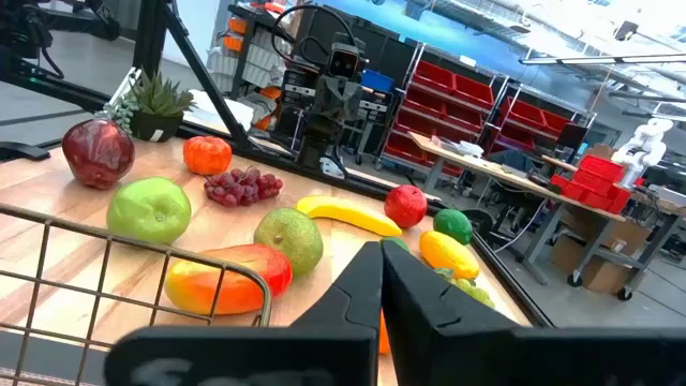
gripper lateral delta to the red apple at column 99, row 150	left 12 inches
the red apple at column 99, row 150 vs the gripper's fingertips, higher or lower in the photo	higher
